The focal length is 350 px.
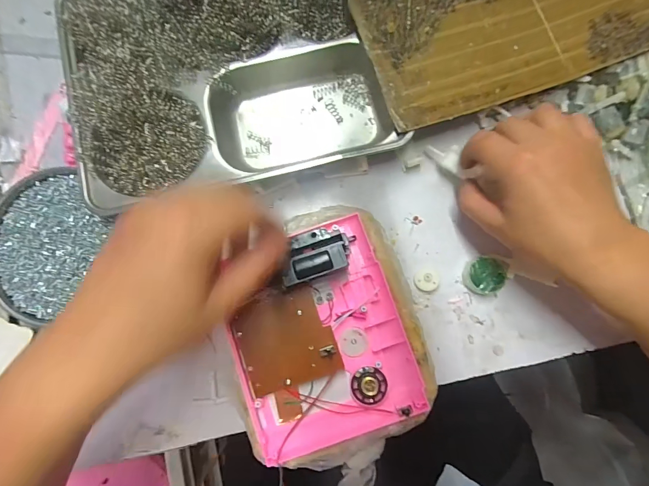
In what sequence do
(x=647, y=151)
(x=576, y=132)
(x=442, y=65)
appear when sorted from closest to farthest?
(x=576, y=132)
(x=442, y=65)
(x=647, y=151)

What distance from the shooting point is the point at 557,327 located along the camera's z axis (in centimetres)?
31.6

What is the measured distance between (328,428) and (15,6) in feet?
1.68

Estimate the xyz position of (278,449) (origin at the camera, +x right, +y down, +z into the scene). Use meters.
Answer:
(-0.035, 0.159, 0.272)

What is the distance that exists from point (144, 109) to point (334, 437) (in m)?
0.31

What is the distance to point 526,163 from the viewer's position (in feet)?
0.75

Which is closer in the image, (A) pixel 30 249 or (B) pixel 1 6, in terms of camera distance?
(A) pixel 30 249

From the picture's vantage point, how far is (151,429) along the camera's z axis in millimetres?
307

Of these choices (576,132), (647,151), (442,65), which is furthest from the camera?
(647,151)

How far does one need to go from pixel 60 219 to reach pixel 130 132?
0.362 ft

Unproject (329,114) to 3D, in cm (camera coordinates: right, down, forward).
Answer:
(0.5, -12.4, 33.8)

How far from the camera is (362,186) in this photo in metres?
0.34

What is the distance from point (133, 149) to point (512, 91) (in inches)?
13.00

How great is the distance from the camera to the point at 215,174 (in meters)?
0.30

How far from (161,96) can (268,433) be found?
29.0 centimetres

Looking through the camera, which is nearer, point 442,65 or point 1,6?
point 442,65

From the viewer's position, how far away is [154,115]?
0.976ft

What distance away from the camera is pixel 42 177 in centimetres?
31.8

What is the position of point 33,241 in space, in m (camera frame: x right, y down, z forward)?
(-0.266, -0.001, 0.322)

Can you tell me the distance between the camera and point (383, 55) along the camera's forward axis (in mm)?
298

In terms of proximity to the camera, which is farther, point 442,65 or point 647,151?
point 647,151

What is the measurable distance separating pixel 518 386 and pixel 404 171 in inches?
27.38

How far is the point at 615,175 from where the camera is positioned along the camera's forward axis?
336mm
